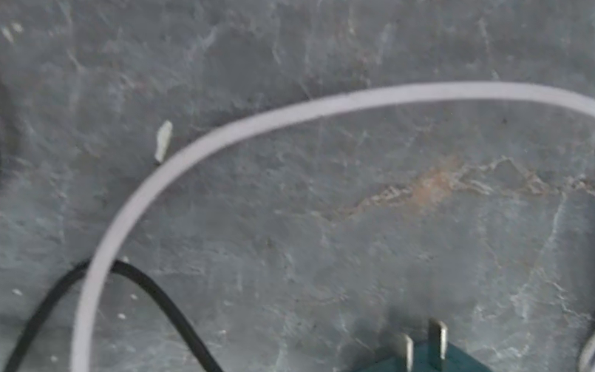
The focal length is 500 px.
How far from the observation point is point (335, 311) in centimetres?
15.0

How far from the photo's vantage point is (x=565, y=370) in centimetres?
21.7

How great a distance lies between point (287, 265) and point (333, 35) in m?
0.057

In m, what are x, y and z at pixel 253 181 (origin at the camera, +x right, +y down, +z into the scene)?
(-0.012, -0.001, 0.128)

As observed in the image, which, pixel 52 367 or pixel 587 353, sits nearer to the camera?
pixel 52 367

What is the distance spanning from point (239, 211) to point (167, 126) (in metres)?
0.028

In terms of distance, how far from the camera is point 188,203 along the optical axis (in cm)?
12.0

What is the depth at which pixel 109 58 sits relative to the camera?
0.106m

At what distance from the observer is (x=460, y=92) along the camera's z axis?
0.150 metres

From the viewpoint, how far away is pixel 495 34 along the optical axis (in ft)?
0.521

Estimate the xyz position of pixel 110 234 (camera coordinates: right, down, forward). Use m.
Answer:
(-0.043, 0.011, 0.109)

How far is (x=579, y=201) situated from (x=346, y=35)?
117 mm

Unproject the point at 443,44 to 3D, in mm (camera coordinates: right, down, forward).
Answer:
(39, -36, 150)

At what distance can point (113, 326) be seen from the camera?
11.6 centimetres

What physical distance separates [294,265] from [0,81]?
8.3 centimetres

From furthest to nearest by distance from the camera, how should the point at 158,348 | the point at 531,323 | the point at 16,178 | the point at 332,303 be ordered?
the point at 531,323
the point at 332,303
the point at 158,348
the point at 16,178

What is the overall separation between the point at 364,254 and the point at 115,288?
2.89 inches

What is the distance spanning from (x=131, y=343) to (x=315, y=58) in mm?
82

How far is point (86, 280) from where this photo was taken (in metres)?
0.107

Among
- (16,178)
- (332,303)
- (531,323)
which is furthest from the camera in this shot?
(531,323)

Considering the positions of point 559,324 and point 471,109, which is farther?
point 559,324

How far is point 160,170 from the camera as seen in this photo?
0.113 m

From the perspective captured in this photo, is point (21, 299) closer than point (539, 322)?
Yes
